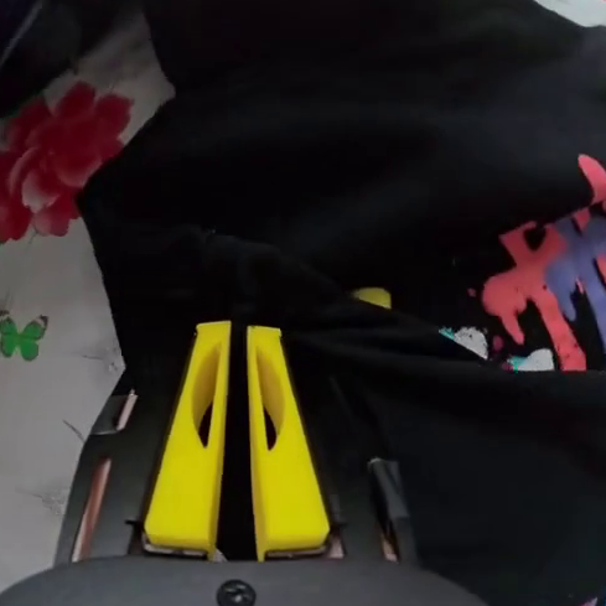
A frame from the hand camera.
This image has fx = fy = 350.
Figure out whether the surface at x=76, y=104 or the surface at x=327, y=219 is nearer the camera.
the surface at x=327, y=219
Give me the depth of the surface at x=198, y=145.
8.0 in
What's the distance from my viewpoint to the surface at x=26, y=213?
9.4 in
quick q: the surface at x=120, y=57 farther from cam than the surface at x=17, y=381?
yes
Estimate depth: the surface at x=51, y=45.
8.8 in
